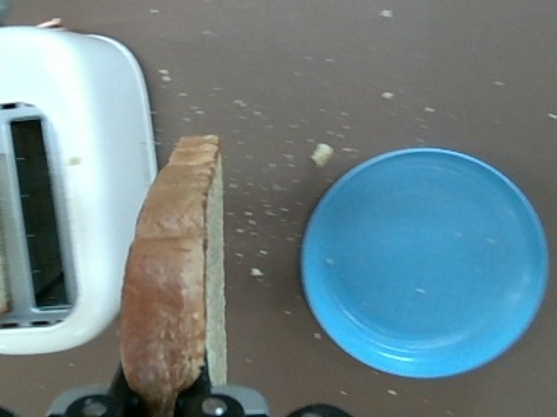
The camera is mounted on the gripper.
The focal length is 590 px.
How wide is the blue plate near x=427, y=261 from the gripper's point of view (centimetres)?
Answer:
19.9 cm.
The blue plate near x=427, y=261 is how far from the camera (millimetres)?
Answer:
508 mm.
